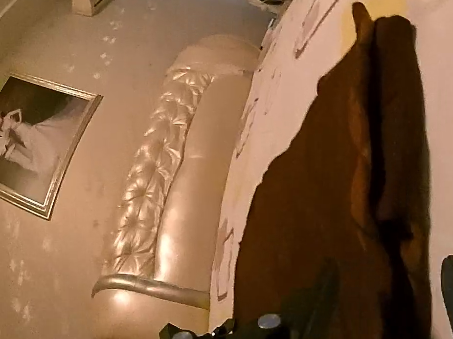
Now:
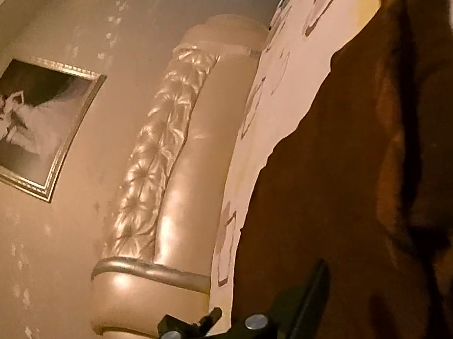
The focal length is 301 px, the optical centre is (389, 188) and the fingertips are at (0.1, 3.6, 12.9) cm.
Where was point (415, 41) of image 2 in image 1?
[382, 70]
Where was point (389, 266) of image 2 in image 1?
[361, 254]
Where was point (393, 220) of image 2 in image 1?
[363, 217]
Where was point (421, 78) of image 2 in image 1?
[387, 101]
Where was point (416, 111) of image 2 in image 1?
[380, 130]
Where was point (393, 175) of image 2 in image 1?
[362, 181]
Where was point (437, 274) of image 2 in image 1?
[404, 259]
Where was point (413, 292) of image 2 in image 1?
[380, 271]
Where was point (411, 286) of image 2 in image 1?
[378, 267]
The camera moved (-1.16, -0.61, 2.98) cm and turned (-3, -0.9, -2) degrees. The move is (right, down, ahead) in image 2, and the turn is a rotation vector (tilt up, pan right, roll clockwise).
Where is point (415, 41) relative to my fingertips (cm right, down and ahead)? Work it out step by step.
Same point in image 1: (382, 70)
Lens distortion: too large to triangulate
Depth by eye ≈ 15.2 cm
Right of the camera ≈ 1.4 cm
Down from the camera ≈ -8.1 cm
From the fingertips = (right, down, depth) - fingertips = (1.4, -8.1, 15.2) - (0.1, 3.6, 12.9) = (1.3, -11.7, 2.3) cm
Between the fingers? no
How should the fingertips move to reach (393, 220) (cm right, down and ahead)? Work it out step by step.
Same point in image 1: (363, 217)
Lens distortion: small
Corrected for the turn = (363, 217) rotated by (3, 0.9, 2) degrees = (367, 200)
Parallax in x = 367 - 393 = -26 px
Pixels from centre = 367 - 389 = -22 px
Depth = (focal length * move right - pixels from centre * move ahead) / parallax = (301 * (-1.16) - (-22) * 2.98) / (-26) = (-349.16 - (-65.56)) / (-26) = -283.6 / (-26) = 10.9 cm
Right of the camera = (x - centre x) * depth / focal length = (393 - 389) * 10.9 / 301 = 0.1 cm
Down from the camera = (y - centre y) * depth / focal length = (220 - 188) * 10.9 / 301 = 1.2 cm
From the fingertips = (right, down, depth) - fingertips = (0.1, 1.2, 10.9) - (0.1, 3.6, 12.9) = (0.0, -2.4, -2.0) cm
Between the fingers? no
